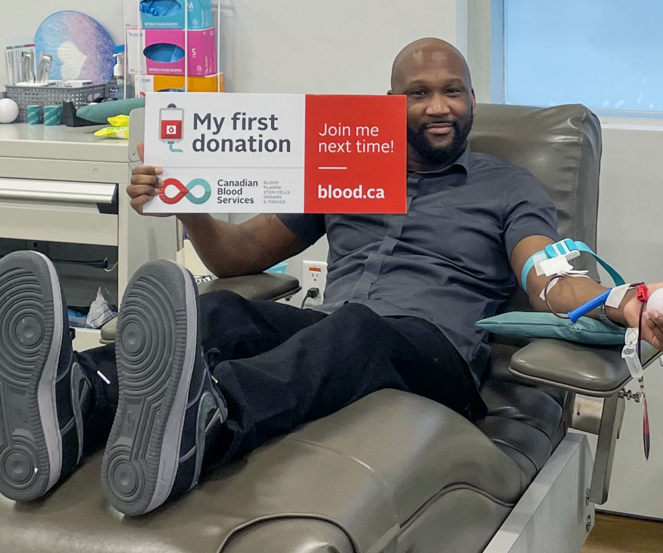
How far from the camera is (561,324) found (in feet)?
5.21

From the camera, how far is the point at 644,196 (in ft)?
7.91

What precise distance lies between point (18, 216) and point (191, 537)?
4.68ft

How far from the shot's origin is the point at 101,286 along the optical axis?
2.69m

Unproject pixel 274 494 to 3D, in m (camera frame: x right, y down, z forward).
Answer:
(-0.07, 0.26, 1.23)

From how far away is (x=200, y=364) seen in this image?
1.26 meters

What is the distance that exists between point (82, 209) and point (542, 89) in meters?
1.18

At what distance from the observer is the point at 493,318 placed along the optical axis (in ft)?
5.63

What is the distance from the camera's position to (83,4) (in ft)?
9.25

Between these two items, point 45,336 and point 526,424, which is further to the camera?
point 526,424

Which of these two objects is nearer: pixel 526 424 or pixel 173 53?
pixel 526 424

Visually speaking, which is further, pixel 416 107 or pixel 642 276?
pixel 642 276

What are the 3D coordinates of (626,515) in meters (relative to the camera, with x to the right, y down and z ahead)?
(0.73, 0.59, 2.55)

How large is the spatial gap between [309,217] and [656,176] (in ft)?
2.83

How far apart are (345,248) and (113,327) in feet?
1.63

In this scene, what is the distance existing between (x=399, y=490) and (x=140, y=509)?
1.05 ft

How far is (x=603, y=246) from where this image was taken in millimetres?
2481

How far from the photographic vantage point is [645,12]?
244 cm

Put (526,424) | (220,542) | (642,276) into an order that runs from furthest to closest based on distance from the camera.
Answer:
(642,276) > (526,424) > (220,542)

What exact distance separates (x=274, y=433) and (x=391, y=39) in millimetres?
1425

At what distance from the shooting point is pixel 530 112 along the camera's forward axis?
211 cm

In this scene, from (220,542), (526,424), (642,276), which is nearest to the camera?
(220,542)

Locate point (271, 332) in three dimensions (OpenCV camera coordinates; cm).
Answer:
(-10, 9, 171)
